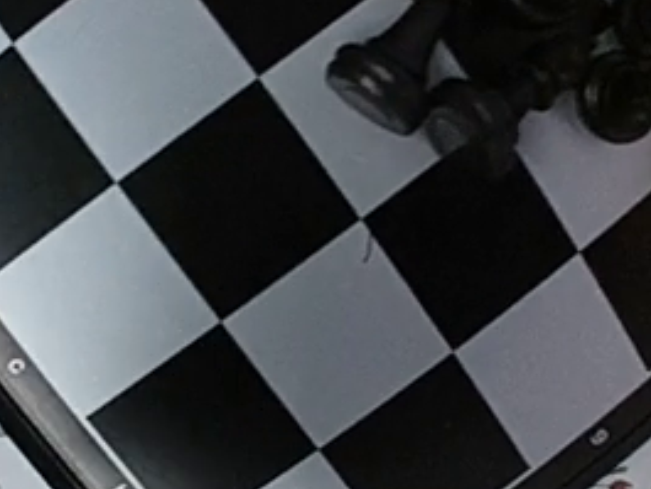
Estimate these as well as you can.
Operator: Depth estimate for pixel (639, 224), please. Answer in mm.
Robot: 162mm.
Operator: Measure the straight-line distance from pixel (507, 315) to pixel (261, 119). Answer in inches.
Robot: 2.4in.
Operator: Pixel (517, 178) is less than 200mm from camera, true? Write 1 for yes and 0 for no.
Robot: 1
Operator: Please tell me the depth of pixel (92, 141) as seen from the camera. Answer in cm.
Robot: 14.4cm.
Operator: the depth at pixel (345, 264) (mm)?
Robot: 153mm.
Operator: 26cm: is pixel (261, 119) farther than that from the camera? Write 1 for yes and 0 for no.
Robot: 0
